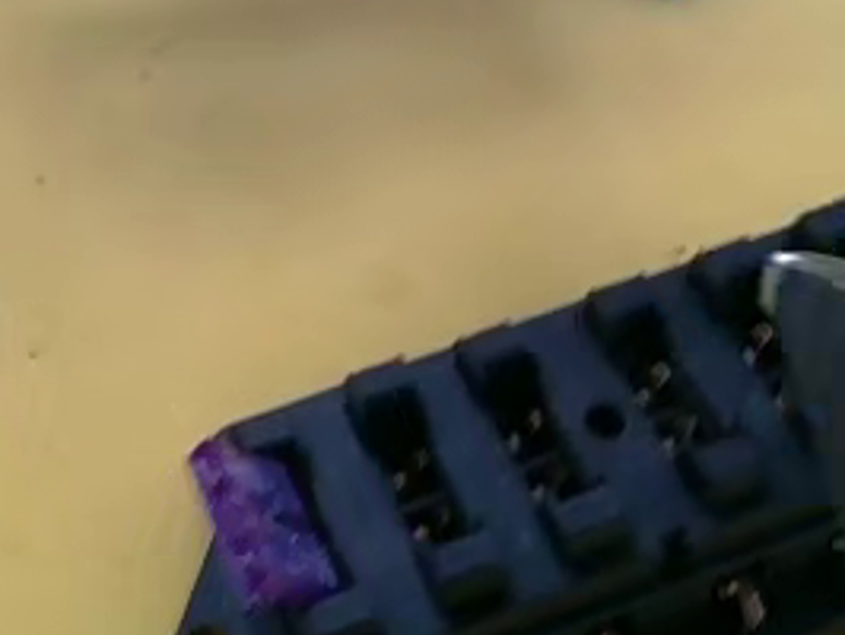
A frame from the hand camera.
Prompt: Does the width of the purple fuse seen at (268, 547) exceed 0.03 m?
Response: no

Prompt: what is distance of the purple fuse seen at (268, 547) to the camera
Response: Estimated at 14.7 cm.

